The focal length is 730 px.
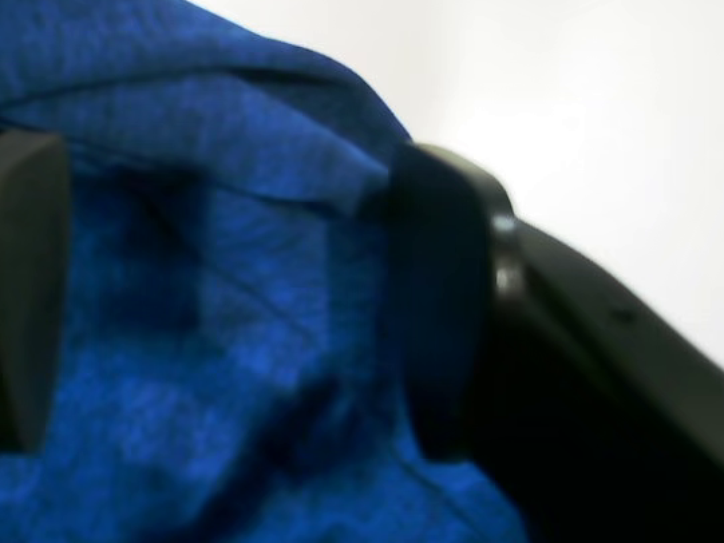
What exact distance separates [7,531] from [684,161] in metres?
0.149

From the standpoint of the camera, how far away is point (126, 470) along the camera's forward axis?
12.5 centimetres

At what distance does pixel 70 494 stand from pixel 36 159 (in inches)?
2.57

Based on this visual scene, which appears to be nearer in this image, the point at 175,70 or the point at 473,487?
the point at 175,70

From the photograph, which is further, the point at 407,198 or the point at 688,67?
the point at 688,67

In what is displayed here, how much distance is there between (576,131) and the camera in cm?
15.3

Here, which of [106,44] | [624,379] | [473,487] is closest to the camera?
[624,379]

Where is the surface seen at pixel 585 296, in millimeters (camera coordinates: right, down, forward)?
(23, 3, 83)

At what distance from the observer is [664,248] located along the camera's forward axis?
166 mm

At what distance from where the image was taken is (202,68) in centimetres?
10.9

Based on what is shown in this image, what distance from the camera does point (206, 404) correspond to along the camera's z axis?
0.414ft

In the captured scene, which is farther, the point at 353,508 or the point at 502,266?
the point at 353,508

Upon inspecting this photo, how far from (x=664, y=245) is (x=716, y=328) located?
0.024 meters

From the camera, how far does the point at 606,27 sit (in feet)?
0.492

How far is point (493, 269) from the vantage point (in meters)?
0.085

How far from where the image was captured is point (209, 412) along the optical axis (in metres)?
0.127

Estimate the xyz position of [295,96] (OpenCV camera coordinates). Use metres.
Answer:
(-0.011, -0.028, 0.117)

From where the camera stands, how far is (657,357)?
0.075 meters

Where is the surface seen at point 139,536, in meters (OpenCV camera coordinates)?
(-0.040, 0.048, 0.128)

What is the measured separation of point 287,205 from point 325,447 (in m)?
0.044

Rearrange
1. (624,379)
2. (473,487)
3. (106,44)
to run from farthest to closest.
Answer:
(473,487), (106,44), (624,379)

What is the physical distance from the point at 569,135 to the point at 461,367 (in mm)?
78
